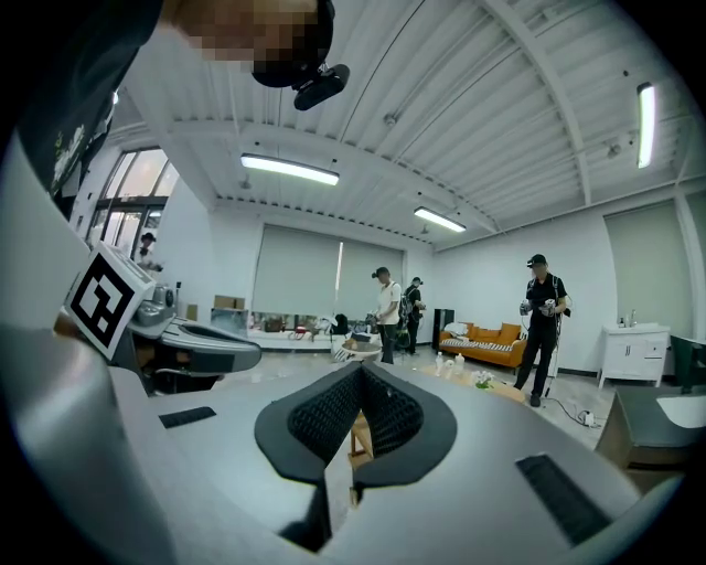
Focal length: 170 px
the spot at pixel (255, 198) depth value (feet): 8.9
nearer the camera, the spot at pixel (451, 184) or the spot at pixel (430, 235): spot at pixel (451, 184)
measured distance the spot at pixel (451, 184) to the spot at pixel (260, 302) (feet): 13.0
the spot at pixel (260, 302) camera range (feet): 10.1
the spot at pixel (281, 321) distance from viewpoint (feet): 10.4
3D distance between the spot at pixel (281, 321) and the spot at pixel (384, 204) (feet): 10.0
